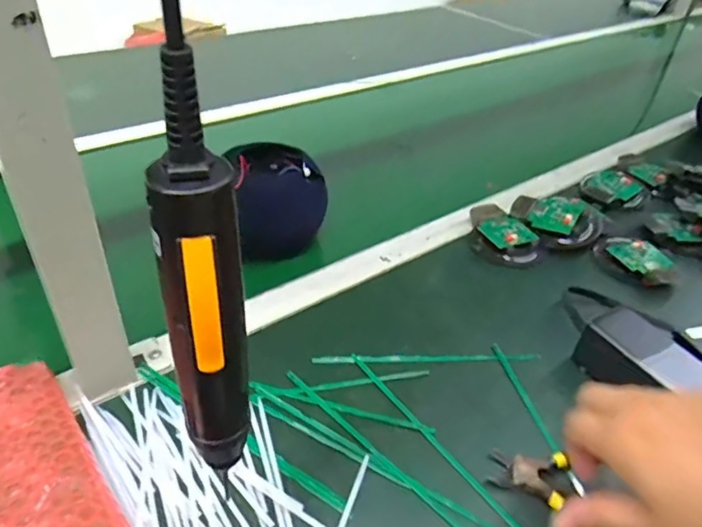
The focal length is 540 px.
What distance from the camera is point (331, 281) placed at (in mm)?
564

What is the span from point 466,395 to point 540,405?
0.064 meters

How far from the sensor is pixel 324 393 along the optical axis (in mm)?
455

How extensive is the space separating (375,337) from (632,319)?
23.8cm

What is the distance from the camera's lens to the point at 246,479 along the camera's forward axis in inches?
15.31

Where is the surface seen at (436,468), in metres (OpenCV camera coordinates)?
(0.065, 0.155, 0.409)

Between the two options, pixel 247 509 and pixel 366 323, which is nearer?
pixel 247 509

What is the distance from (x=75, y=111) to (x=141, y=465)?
0.783m

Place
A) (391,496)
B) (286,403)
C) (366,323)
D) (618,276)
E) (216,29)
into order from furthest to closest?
(216,29)
(618,276)
(366,323)
(286,403)
(391,496)

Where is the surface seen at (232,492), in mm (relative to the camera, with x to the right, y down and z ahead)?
(-83, 161, 380)

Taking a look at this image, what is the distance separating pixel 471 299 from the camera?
22.67 inches

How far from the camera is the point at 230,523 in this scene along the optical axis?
1.194 feet

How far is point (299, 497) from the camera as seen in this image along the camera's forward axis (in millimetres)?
382

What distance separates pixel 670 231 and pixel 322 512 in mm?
557

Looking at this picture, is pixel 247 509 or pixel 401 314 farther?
pixel 401 314

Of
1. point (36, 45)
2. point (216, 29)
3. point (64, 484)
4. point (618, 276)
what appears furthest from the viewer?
point (216, 29)

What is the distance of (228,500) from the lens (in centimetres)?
37.6

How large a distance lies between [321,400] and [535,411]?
0.603 ft

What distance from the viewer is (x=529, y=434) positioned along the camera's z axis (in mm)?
449

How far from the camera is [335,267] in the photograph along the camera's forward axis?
0.585 meters

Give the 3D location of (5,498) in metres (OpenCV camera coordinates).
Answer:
(-0.211, 0.144, 0.330)

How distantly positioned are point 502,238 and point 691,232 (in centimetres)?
24.0

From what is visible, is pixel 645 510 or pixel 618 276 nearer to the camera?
pixel 645 510
